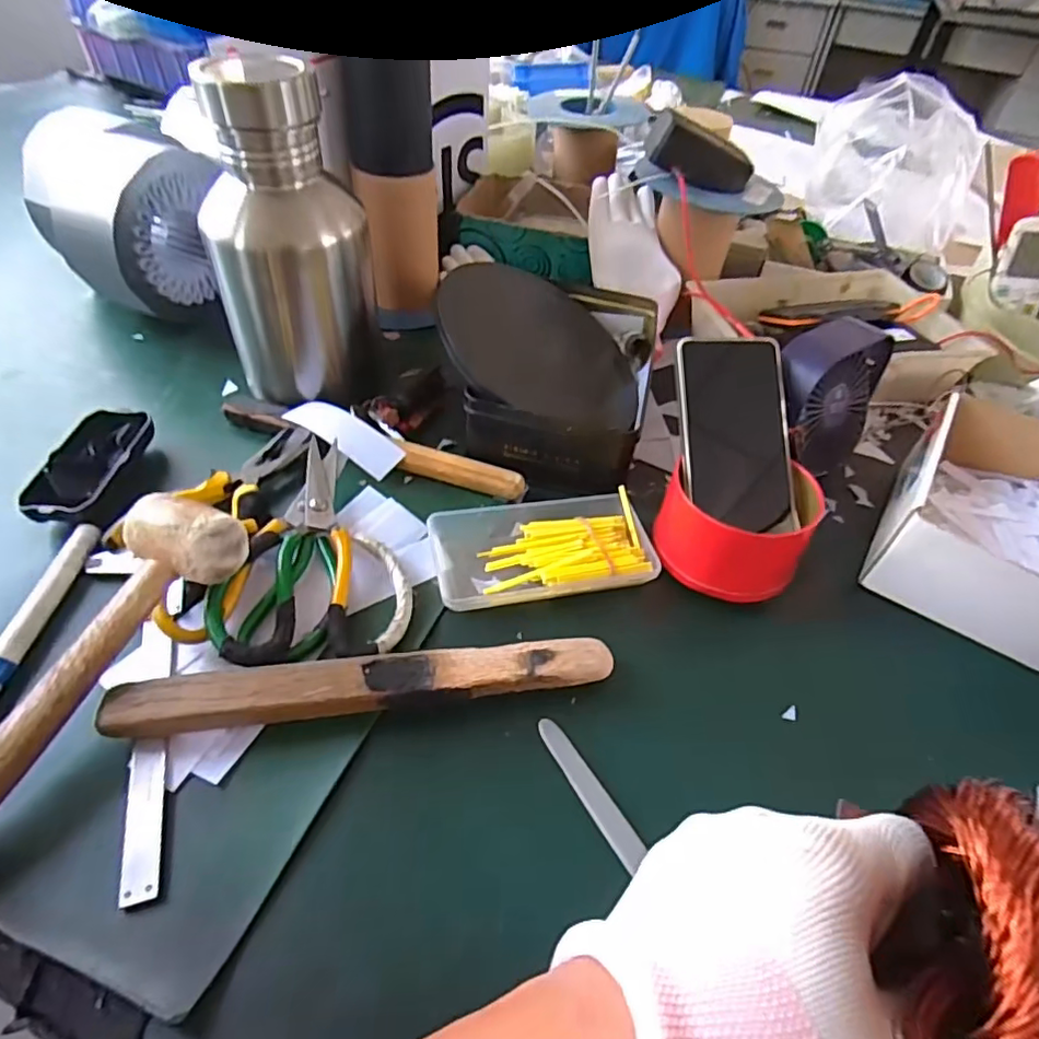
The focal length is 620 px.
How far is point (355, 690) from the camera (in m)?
0.339
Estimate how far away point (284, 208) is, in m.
0.425
